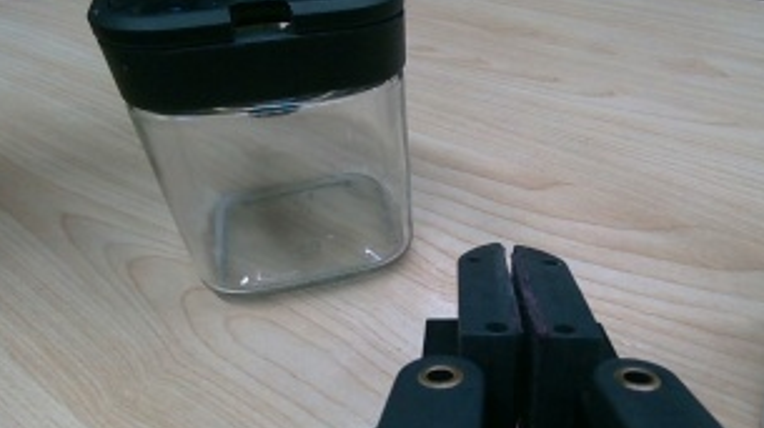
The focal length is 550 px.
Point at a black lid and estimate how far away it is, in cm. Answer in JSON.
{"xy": [219, 41], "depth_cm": 12.2}
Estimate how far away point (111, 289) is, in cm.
18.1
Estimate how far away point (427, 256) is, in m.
0.194
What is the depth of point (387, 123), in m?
0.154
